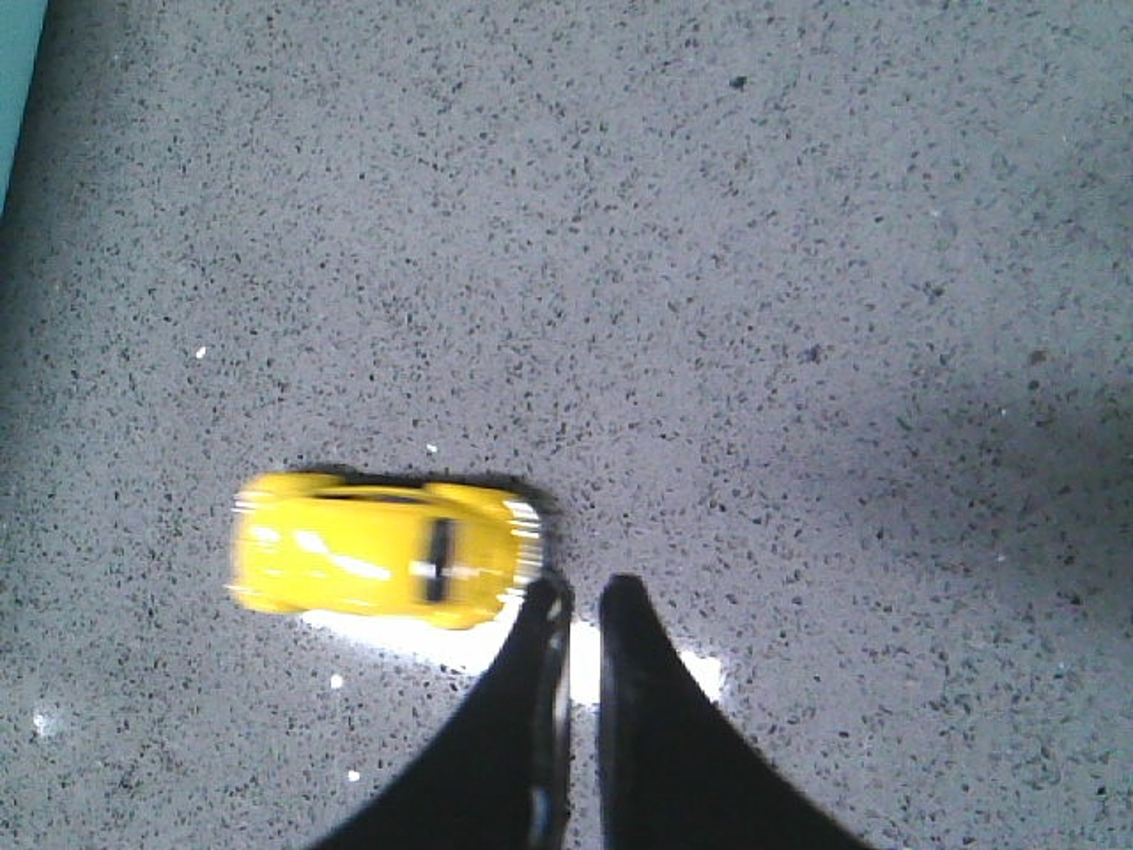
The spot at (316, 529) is 0.031 metres above the floor.
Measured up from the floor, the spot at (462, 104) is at 0.000 metres.
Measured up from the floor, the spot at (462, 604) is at 0.025 metres.
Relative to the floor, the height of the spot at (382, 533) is 0.032 metres.
